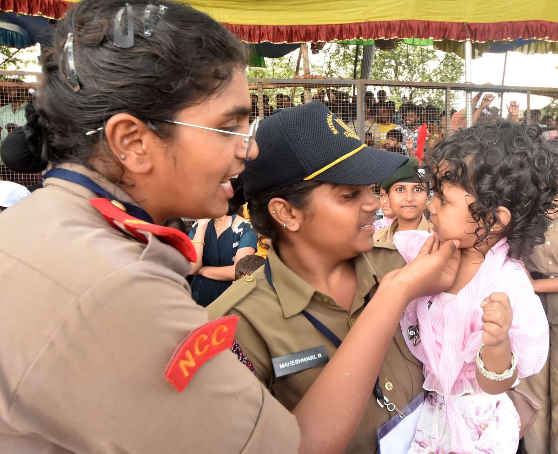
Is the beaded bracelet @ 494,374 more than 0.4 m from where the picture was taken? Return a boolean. true
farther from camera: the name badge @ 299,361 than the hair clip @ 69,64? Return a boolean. true
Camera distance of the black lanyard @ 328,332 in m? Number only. 0.780
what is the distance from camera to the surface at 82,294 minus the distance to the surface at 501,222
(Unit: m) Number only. -0.366
